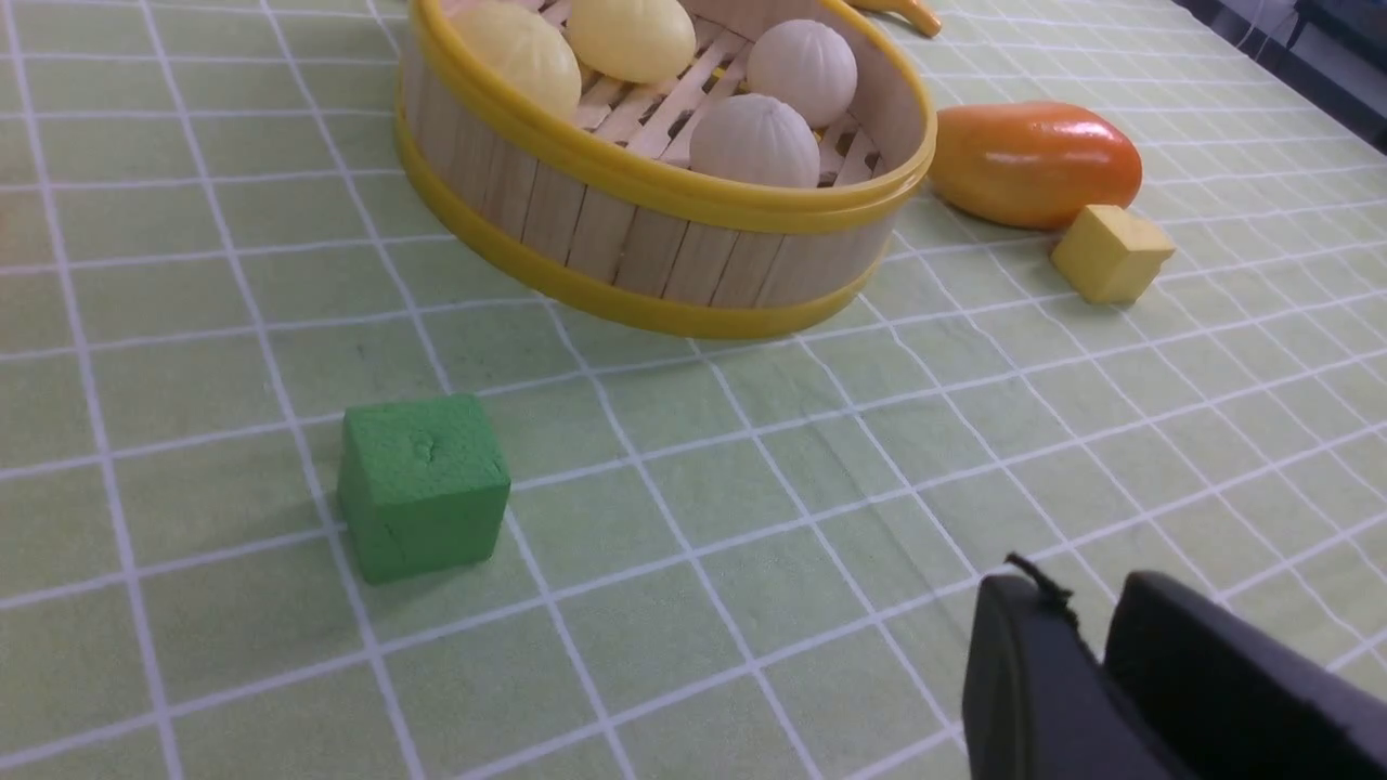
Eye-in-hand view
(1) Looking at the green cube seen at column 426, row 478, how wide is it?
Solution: Roughly 1.8 in.
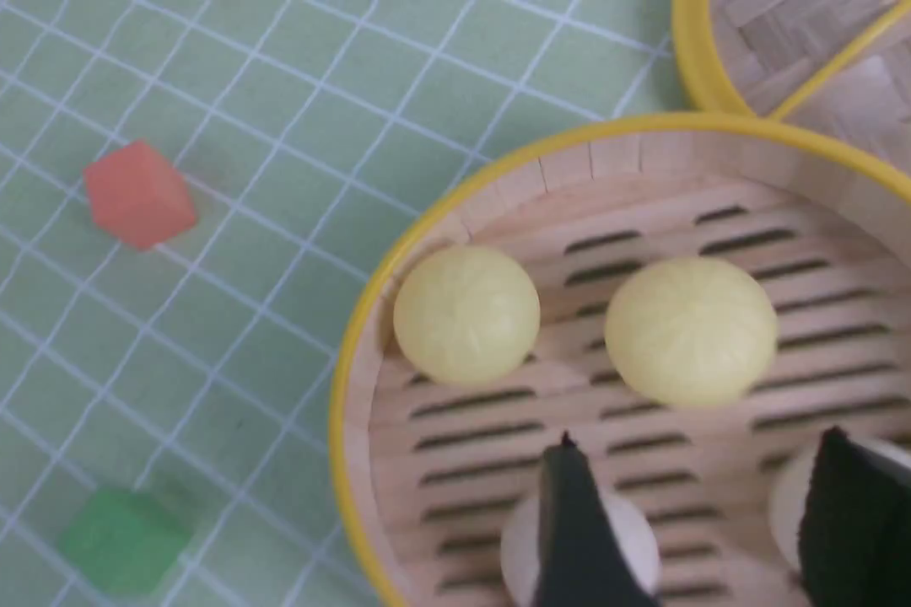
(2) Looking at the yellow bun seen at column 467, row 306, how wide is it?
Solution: Roughly 2.1 in.
